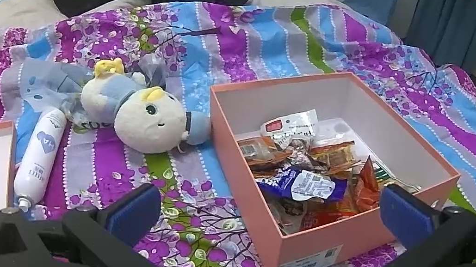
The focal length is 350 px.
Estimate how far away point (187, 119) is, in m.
0.622
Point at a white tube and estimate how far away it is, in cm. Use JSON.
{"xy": [31, 179], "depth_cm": 46.0}
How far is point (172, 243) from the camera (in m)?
0.465
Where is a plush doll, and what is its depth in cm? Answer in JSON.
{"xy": [150, 120], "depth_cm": 57.1}
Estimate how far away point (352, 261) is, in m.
0.470
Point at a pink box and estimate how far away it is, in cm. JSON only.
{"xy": [239, 107], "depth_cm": 67.1}
